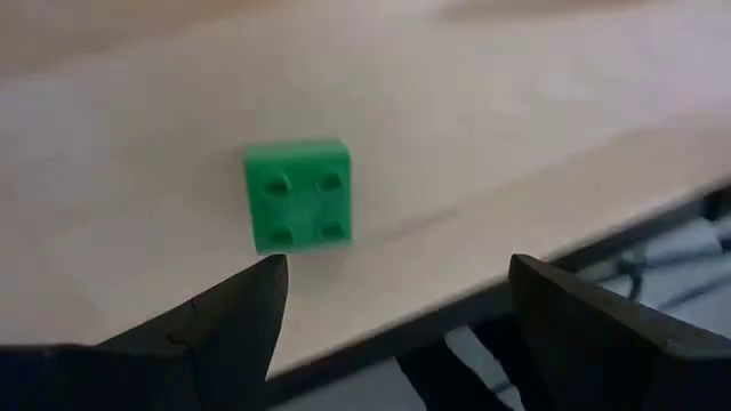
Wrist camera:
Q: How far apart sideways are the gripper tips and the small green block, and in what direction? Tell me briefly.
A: From here, 3.2 cm left.
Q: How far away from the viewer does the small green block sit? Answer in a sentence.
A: The small green block sits about 11.9 cm away.
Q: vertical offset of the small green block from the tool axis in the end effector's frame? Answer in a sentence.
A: Offset is 2.6 cm up.
